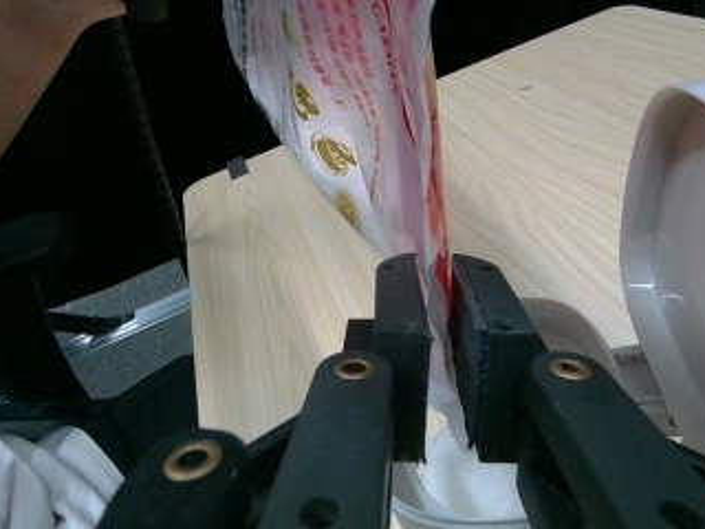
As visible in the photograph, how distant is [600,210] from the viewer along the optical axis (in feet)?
1.07

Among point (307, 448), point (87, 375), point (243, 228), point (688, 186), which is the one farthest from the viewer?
point (87, 375)

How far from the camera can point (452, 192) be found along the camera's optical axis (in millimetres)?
395

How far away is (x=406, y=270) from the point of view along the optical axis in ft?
0.34

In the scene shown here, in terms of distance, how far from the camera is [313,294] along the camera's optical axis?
1.166ft

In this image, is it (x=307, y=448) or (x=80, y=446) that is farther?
(x=80, y=446)

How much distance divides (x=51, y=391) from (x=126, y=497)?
1.786 feet

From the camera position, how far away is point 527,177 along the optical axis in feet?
1.24

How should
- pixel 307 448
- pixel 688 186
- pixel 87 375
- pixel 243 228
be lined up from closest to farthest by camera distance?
pixel 307 448 < pixel 688 186 < pixel 243 228 < pixel 87 375

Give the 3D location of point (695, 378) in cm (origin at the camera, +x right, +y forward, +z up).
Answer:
(8.7, 11.4, -2.9)

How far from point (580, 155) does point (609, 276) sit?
5.47 inches

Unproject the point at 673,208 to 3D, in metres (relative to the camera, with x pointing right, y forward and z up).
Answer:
(0.088, 0.124, 0.015)

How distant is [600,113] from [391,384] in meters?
0.44

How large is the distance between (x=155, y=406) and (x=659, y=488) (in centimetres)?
42.5

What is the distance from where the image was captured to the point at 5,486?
0.974 feet

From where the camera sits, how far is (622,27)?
527mm

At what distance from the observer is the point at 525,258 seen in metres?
0.31

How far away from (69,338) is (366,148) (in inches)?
62.04

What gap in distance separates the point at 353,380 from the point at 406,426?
0.052 ft

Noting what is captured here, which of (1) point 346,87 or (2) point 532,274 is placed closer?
(1) point 346,87

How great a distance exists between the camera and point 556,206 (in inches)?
13.50

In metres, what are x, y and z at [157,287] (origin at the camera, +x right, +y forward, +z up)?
(-0.583, 1.492, -0.069)

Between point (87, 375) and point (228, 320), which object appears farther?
point (87, 375)
